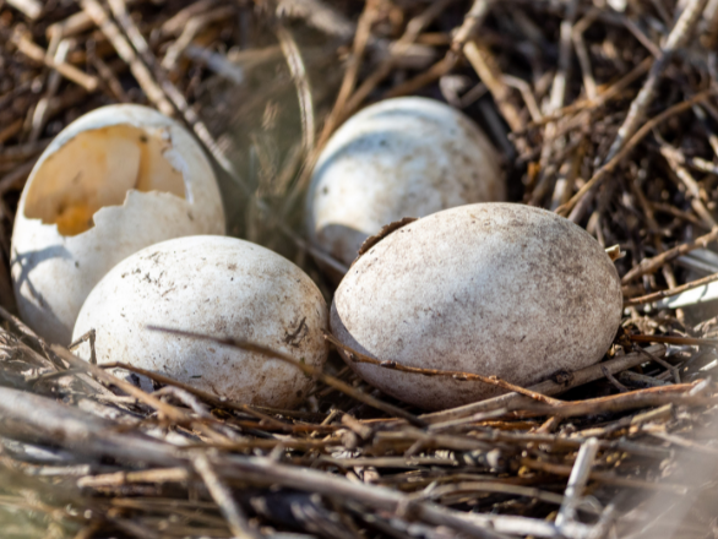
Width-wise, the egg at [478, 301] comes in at 5 cm.
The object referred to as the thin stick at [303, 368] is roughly 7 cm long.
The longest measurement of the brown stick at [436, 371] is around 6 cm.
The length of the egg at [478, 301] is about 7 cm.
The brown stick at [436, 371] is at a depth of 24 cm.
